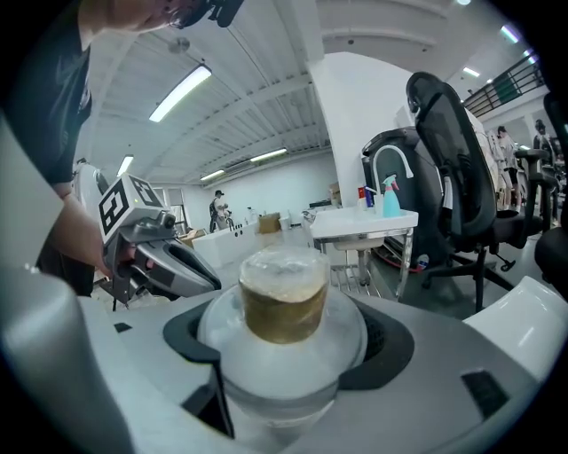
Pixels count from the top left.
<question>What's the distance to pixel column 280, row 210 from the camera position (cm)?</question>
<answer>544.0 centimeters.</answer>
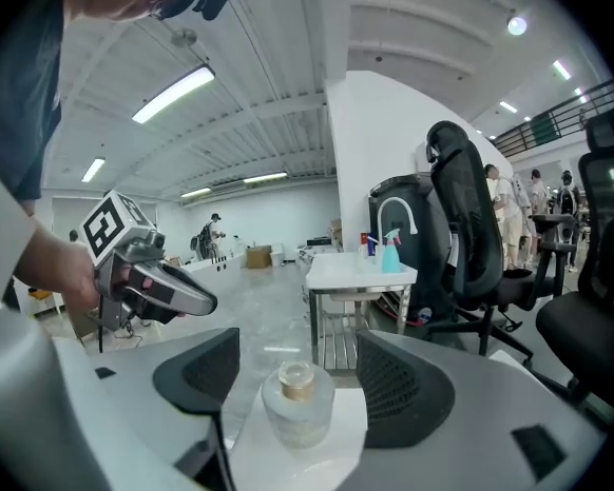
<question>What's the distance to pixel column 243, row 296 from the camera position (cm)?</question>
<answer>264.4 centimeters.</answer>
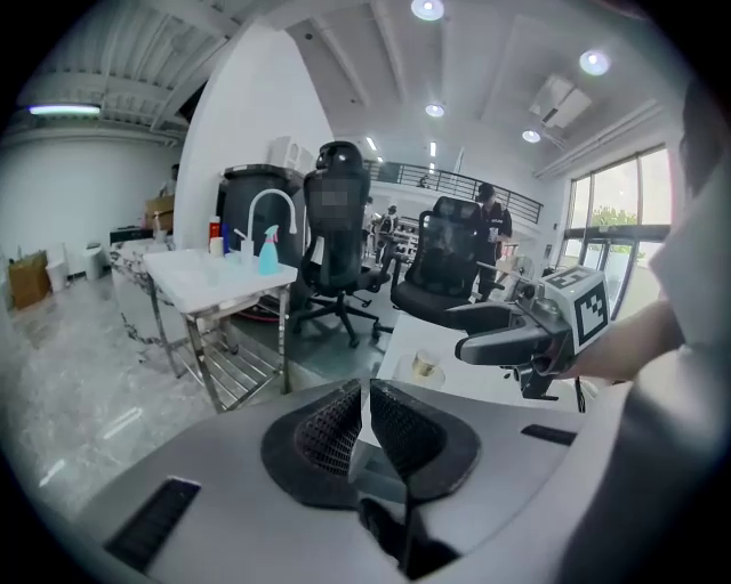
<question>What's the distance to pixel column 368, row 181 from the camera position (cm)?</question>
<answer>73.3 centimeters.</answer>
